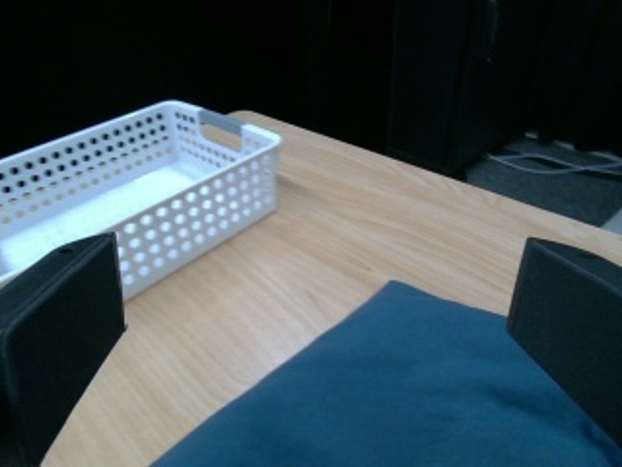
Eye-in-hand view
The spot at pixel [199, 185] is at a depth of 36cm.
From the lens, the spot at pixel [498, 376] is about 25cm away.
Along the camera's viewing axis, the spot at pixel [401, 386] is 25cm out.
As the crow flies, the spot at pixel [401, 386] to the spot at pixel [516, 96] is 194cm.
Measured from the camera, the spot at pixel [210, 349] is 32cm away.
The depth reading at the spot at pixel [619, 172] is 183cm.
